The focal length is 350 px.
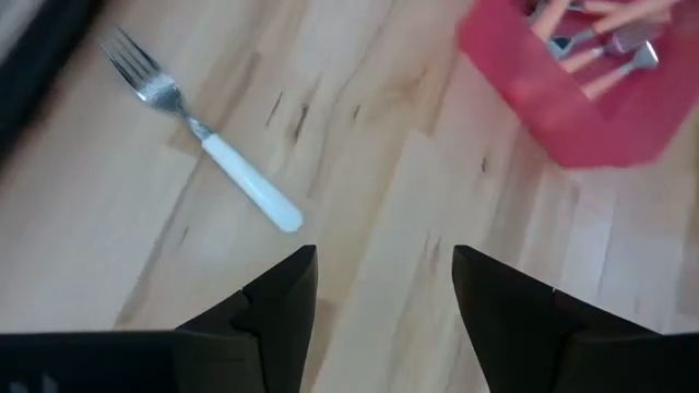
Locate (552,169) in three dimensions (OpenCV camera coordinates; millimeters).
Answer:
(176, -27, 312)

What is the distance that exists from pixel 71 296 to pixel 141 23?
17.2cm

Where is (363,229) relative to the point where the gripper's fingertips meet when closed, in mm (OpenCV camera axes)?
(-3, 2, 144)

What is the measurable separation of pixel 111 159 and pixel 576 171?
36.5 centimetres

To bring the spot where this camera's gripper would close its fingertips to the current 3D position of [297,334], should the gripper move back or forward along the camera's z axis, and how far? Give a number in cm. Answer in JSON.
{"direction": "back", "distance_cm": 2.8}

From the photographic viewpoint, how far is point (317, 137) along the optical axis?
0.25 m

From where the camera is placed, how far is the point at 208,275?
220 millimetres

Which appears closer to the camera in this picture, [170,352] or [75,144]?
[170,352]

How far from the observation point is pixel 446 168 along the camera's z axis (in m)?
0.28

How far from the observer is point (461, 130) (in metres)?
0.29

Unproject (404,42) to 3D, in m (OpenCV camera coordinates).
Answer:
(0.041, -0.126, 0.282)

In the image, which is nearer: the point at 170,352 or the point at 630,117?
the point at 170,352

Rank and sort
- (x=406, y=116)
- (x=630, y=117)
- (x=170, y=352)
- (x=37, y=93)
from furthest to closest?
(x=630, y=117) > (x=406, y=116) > (x=37, y=93) > (x=170, y=352)

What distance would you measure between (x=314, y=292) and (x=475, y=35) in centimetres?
27.1

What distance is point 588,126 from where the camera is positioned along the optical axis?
26.5 cm

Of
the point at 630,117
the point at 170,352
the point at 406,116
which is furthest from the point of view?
the point at 630,117

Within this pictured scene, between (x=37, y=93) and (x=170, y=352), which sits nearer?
(x=170, y=352)

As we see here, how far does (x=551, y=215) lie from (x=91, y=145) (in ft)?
1.13

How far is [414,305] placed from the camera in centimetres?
25.8

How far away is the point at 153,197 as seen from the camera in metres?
0.22

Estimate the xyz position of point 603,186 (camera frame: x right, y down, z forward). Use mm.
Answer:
(233, -13, 327)

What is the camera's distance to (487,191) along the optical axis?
0.948 feet

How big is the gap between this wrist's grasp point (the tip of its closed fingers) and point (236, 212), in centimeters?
14.8

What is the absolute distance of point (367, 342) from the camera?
0.804 feet

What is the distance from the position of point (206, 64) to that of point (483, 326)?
0.760 ft

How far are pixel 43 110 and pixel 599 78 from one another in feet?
1.43

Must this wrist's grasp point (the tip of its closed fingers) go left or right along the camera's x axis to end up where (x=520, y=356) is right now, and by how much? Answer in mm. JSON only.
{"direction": "right", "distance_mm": 23}
